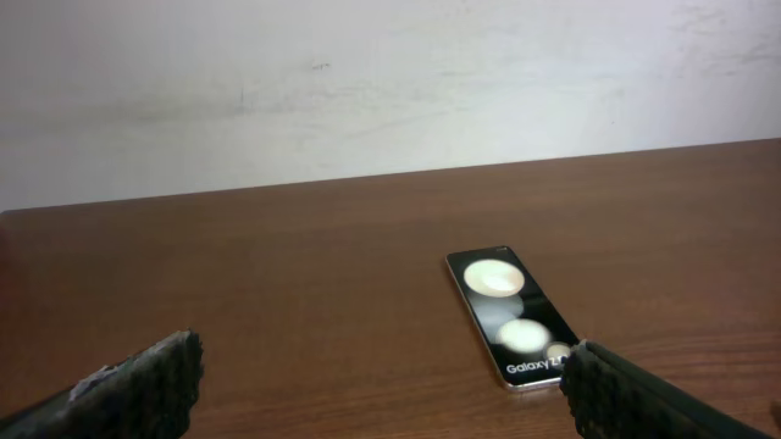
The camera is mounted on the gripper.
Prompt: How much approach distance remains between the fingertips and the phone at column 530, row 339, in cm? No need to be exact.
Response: 17 centimeters

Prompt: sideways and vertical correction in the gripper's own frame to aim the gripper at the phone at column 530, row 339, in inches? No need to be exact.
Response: Right 4 inches, then down 6 inches

